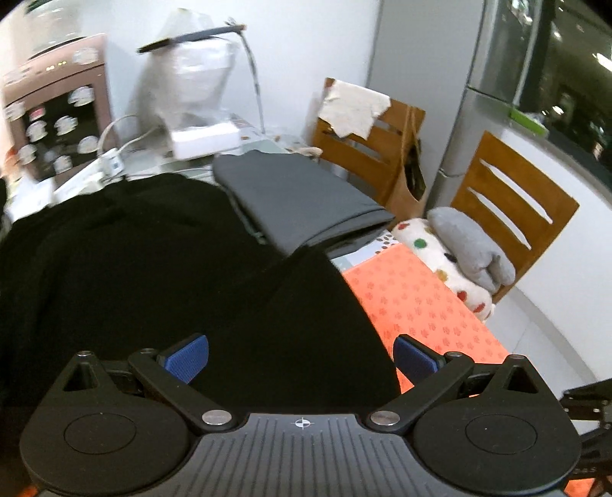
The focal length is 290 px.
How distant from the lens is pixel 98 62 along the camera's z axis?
38.0 cm

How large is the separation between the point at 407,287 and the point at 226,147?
45.4 centimetres

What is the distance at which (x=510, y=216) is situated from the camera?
2.422ft

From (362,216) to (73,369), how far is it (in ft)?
1.282

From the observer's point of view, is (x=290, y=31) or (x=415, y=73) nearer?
(x=290, y=31)

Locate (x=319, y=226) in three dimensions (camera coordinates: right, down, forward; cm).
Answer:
(2.2, -5.2, 37.5)

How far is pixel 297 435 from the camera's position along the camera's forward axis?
5.5 centimetres

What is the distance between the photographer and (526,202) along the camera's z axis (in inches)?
26.58

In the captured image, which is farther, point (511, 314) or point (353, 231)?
point (511, 314)

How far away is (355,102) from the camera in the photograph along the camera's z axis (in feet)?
2.961

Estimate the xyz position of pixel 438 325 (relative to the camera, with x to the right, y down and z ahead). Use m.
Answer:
(0.176, 0.078, 0.339)

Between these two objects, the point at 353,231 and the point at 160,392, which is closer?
the point at 160,392

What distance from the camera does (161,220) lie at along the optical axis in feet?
0.971

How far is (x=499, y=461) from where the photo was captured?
3.8 cm

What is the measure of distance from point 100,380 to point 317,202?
37.7 cm

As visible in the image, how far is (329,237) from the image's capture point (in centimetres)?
36.8

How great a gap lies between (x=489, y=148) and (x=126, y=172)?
106.6cm
